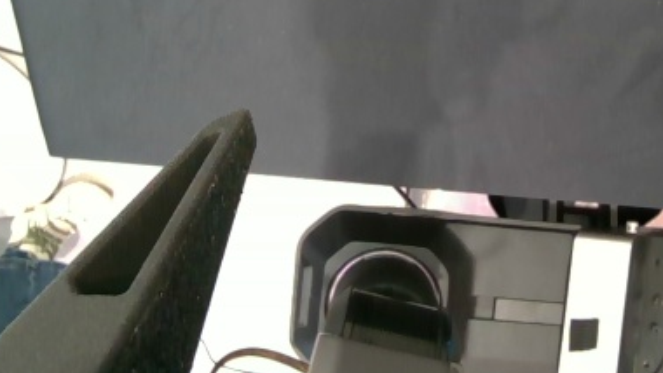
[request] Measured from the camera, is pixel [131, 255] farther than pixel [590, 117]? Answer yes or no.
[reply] No
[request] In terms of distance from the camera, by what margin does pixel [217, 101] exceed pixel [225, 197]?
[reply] 28.2 centimeters
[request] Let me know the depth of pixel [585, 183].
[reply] 39.0 centimeters
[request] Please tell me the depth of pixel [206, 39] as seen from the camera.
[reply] 37.3 centimeters
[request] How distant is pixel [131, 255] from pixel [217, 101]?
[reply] 31.3 centimeters
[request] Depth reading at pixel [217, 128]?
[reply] 11.8 centimeters
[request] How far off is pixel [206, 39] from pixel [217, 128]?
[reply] 27.4 centimeters
